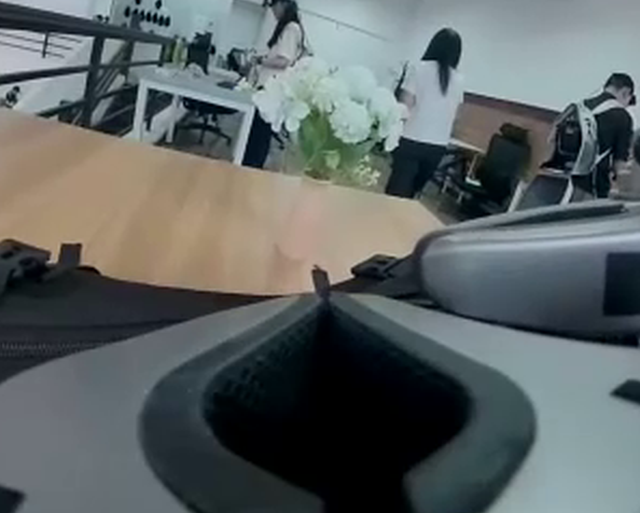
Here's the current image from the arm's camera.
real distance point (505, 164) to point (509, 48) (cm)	143
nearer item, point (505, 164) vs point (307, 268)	point (307, 268)
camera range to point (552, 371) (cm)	6
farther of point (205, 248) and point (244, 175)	point (244, 175)
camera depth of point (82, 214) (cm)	41
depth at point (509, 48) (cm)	288
